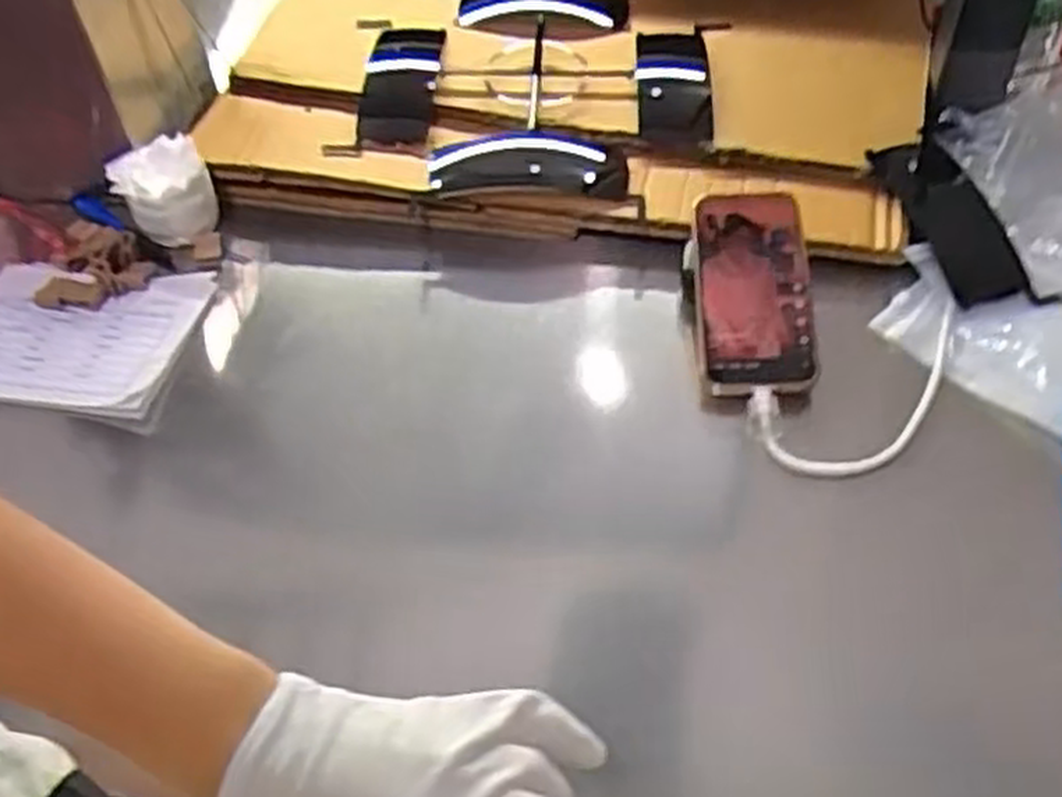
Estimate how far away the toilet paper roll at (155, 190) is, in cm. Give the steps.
Endpoints: (143, 145), (192, 243)
Real size ~ 8.6 cm
Size in the image = sqrt((192 - 143)**2 + (243 - 145)**2) = 110 px
Focal length ~ 1010 px
Depth = focal length * real size / size in the image = 1010 * 8.6 / 110 = 79.0 cm
